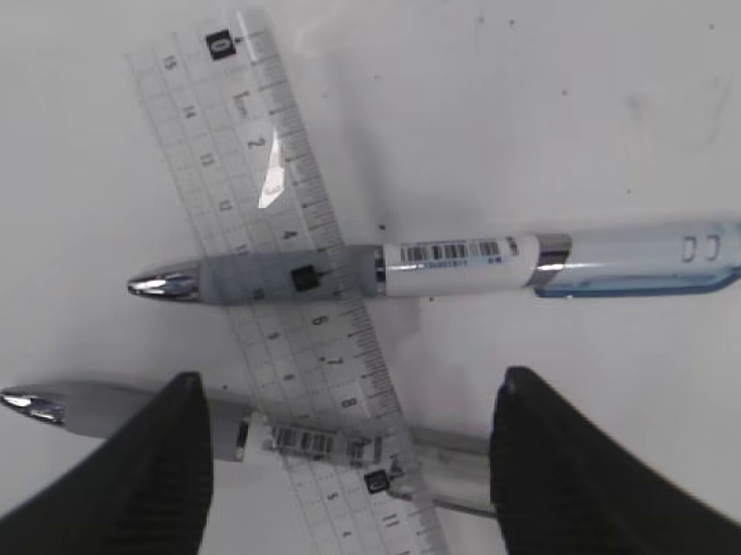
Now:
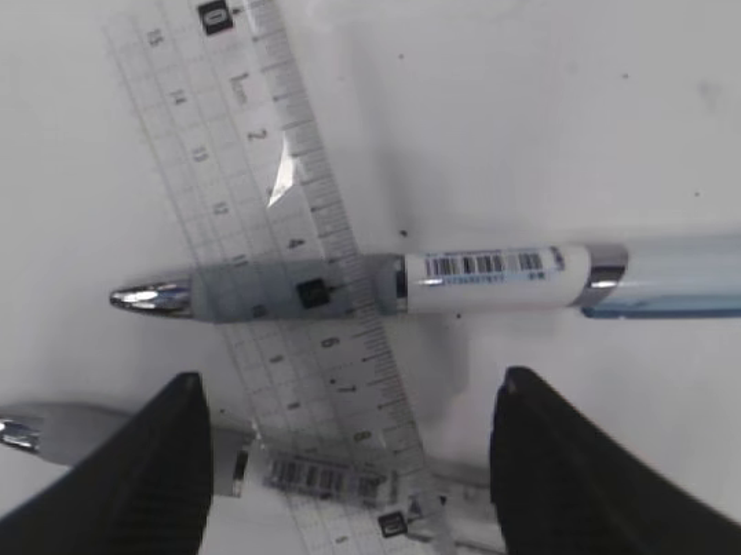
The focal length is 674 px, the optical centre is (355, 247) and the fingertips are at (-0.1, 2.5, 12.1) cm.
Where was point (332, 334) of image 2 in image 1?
[322, 313]
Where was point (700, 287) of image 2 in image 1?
[633, 268]
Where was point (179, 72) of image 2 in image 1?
[190, 91]
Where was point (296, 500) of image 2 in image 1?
[292, 461]
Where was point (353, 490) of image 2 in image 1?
[342, 452]
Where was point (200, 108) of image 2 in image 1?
[207, 120]
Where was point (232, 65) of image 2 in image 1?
[234, 85]
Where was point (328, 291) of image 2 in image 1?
[318, 276]
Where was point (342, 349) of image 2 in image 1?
[330, 326]
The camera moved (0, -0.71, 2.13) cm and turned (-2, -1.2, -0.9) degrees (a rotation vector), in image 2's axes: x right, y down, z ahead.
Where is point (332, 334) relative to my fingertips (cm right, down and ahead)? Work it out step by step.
Same point in image 1: (322, 313)
Lens distortion: small
With the camera's turn undone = (322, 313) rotated by (2, 1.2, 0.9) degrees = (335, 289)
Shift in y = 289 - 334 = -45 px
Pixels from centre = 289 - 247 = 42 px
Depth = (focal length · move down - pixels from centre · move ahead) / shift = (674 · (-0.71) - 42 · 2.13) / (-45) = (-478.54 - 89.46) / (-45) = -568 / (-45) = 12.6 cm
Right of the camera = (x - centre x) · depth / focal length = (332 - 355) · 12.6 / 674 = -0.4 cm
Down from the camera = (y - centre y) · depth / focal length = (334 - 247) · 12.6 / 674 = 1.6 cm
From the fingertips = (right, down, depth) - fingertips = (-0.4, 1.6, 12.6) - (-0.1, 2.5, 12.1) = (-0.3, -0.9, 0.5) cm
Would the fingertips close on that exact spot? maybe
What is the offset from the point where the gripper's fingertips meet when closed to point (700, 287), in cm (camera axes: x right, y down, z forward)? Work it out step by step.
Same point in image 1: (633, 268)
Lens distortion: small
With the camera's turn undone = (633, 268) rotated by (2, 1.2, 0.9) degrees = (649, 249)
Shift in x = 649 - 700 = -51 px
Pixels from centre = 649 - 355 = 294 px
Depth = (focal length · move right - pixels from centre · move ahead) / shift = (674 · 0 - 294 · 2.13) / (-51) = (0 - 626.22) / (-51) = -626.22 / (-51) = 12.3 cm
Right of the camera = (x - centre x) · depth / focal length = (700 - 355) · 12.3 / 674 = 6.3 cm
Down from the camera = (y - centre y) · depth / focal length = (287 - 247) · 12.3 / 674 = 0.7 cm
From the fingertips = (right, down, depth) - fingertips = (6.3, 0.7, 12.3) - (-0.1, 2.5, 12.1) = (6.4, -1.8, 0.2) cm
Would the fingertips close on that exact spot? no
